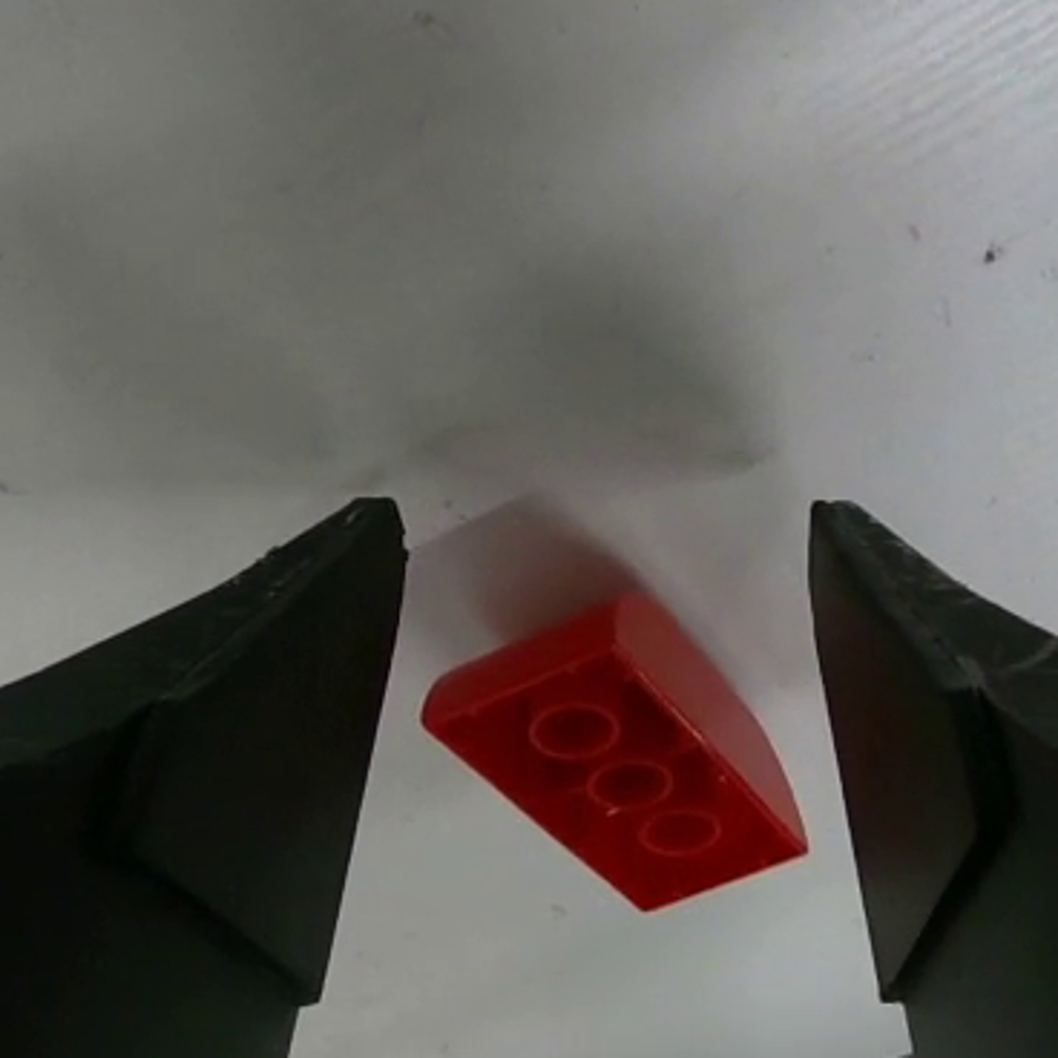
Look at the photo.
Quick check: width of the red lego?
[A] 2.8 inches
[B] 5.5 inches
[C] 0.7 inches
[D] 1.4 inches
Answer: [D]
